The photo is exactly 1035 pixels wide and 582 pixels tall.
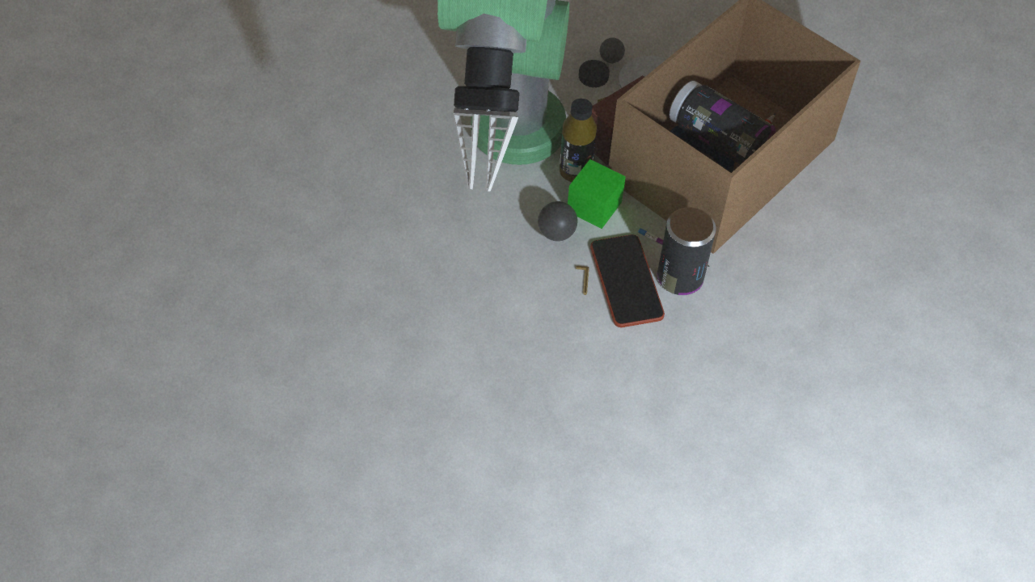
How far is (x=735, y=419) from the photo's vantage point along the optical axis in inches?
69.94

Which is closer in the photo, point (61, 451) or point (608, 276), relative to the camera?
point (61, 451)

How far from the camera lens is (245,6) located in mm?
2191

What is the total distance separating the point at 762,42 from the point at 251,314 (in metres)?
0.856

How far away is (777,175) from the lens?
1942 millimetres

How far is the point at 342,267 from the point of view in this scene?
189.9 centimetres

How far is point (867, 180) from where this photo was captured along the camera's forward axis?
2.017 metres

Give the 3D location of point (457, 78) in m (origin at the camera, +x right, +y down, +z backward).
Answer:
(-0.094, -0.333, -2.114)

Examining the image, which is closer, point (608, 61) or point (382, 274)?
point (382, 274)

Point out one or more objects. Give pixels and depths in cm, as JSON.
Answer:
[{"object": "cube", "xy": [596, 193], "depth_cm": 191.3}, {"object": "jar", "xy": [720, 121], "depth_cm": 191.8}]

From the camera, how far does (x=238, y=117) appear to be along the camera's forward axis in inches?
80.87

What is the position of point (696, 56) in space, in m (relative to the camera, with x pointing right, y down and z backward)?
(0.262, -0.342, -1.977)

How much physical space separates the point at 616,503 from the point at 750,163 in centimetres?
49.0

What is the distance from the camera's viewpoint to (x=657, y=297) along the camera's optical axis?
1.875 metres

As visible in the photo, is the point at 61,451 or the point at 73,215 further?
the point at 73,215

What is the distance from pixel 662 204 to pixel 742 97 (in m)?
0.277

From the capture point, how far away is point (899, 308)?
1.886 metres

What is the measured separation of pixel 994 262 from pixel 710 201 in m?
0.432
